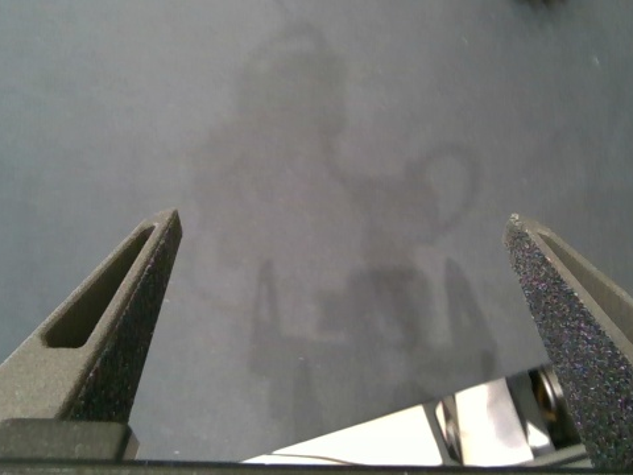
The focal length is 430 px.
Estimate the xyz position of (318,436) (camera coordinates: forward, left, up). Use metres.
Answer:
(0.237, -0.001, -0.110)

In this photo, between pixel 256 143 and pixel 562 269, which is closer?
pixel 562 269

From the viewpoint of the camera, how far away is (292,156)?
0.809 ft

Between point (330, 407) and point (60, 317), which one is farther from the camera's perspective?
point (330, 407)

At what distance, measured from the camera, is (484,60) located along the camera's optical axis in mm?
238

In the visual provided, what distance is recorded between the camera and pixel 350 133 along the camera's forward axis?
0.800ft

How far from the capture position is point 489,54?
0.779ft

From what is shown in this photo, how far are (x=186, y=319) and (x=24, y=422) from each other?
193mm

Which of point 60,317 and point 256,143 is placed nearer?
point 60,317

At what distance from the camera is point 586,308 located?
0.290ft

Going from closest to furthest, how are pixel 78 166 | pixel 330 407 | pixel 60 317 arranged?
pixel 60 317
pixel 330 407
pixel 78 166

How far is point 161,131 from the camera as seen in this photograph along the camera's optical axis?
255 mm

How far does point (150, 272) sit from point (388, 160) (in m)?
0.17

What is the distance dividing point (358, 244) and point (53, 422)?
19.2 centimetres

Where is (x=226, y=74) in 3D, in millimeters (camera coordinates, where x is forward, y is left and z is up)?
(253, 54, 97)

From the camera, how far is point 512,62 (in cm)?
23.6

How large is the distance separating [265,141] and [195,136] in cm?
4.3

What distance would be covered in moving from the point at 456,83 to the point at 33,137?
0.26 m

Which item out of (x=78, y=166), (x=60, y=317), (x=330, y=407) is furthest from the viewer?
(x=78, y=166)

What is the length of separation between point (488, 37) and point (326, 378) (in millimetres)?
209

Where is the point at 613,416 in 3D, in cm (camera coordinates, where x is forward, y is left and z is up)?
(8.1, -5.6, -3.4)

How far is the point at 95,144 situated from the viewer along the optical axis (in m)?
0.26

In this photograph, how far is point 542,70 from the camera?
0.23m
